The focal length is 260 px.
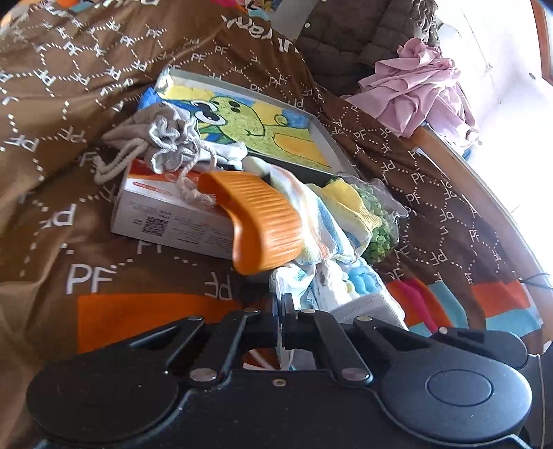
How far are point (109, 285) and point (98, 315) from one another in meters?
0.022

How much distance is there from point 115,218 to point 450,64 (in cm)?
96.5

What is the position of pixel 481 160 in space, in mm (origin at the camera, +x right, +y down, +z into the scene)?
(2318, -890, 2196)

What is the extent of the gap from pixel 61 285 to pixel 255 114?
0.475 m

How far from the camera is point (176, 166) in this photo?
0.180m

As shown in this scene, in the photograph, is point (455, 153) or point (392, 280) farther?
point (455, 153)

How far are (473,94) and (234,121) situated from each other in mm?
2596

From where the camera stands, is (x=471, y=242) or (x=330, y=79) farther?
(x=330, y=79)

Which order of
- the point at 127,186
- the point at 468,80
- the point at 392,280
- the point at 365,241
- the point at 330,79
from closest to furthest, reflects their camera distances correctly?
the point at 127,186, the point at 365,241, the point at 392,280, the point at 330,79, the point at 468,80

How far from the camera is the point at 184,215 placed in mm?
191

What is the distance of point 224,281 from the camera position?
8.29 inches

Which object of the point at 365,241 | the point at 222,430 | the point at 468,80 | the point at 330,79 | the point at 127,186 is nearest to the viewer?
the point at 222,430

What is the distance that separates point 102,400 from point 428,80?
0.873 meters

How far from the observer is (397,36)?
59.3 centimetres

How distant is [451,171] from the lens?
0.561 m

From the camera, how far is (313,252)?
0.203m

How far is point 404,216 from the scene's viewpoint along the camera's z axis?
377mm

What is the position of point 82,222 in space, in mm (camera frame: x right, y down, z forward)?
(-141, -11, 145)

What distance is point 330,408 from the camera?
49mm

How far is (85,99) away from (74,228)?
0.206 metres

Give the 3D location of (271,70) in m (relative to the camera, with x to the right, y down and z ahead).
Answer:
(-0.020, -0.432, 0.566)

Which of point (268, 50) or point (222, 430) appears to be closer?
point (222, 430)

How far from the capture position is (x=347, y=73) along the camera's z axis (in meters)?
0.735
